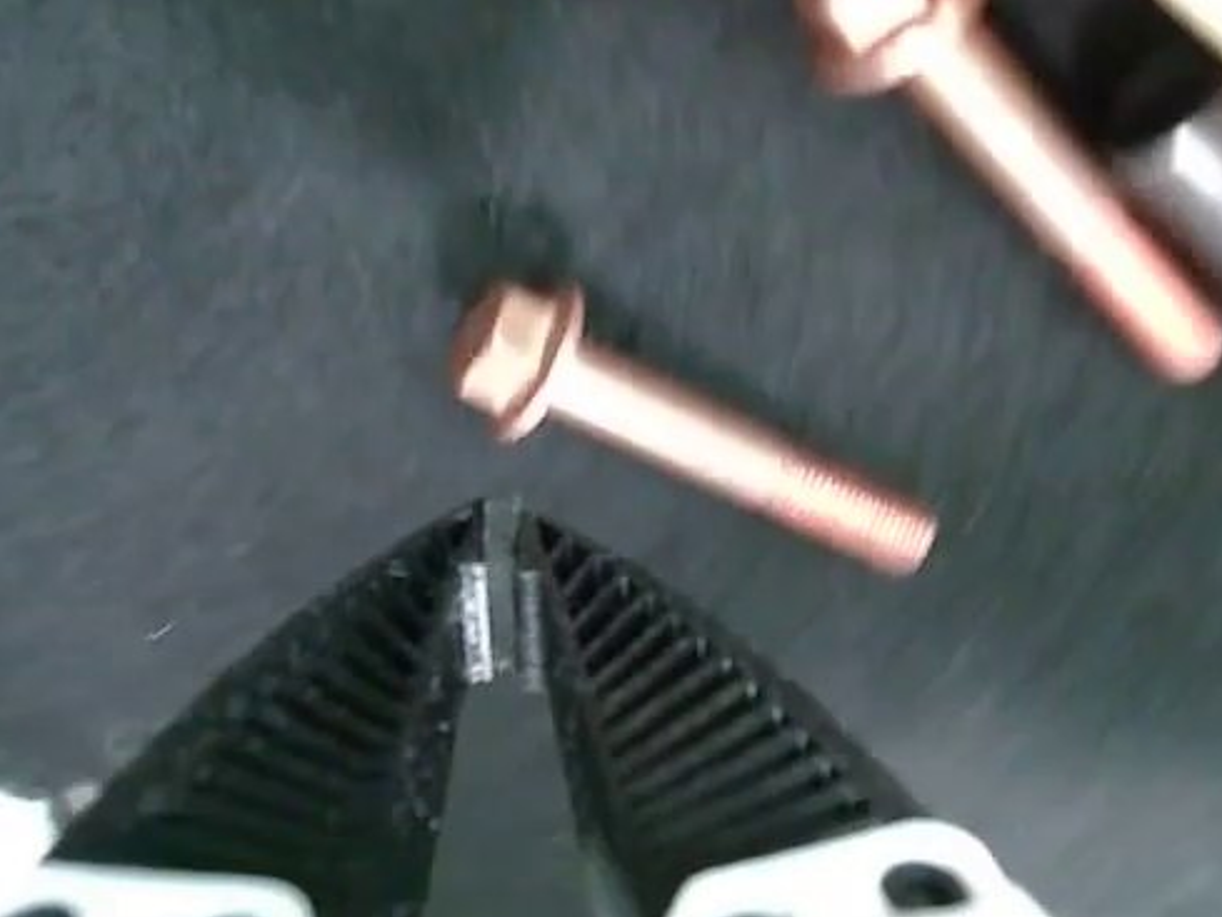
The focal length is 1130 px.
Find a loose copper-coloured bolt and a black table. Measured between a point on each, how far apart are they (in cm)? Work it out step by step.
Loose copper-coloured bolt: pixel (683, 438), depth: about 16.2 cm
Black table: pixel (136, 173), depth: about 15.5 cm
Offset in the image plane: about 8.4 cm
Depth offset = 16.2 - 15.5 = 0.7 cm
Straight-line distance = sqrt(offset in the image plane^2 + depth offset^2) = sqrt(8.4^2 + 0.7^2) = 8.4 cm
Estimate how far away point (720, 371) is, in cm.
15.8
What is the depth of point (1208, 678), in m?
0.173
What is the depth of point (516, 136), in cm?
14.4
